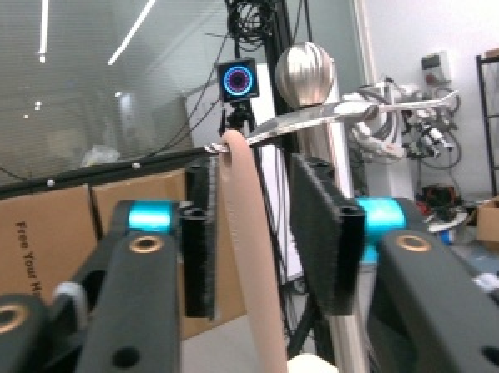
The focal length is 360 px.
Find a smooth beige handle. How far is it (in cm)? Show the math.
Position in the image: (239, 185)
Opposite edges: (236, 255), (271, 248)
Span in pixels = √((271 - 236)² + (255 - 248)²) = 36 px
Physical span ≈ 1.6 cm
Distance = focal length · physical span / span in pixels = 360 · 1.6 / 36 = 16.0 cm
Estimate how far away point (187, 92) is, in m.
2.992
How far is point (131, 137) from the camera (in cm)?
278.4
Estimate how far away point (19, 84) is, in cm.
240.5
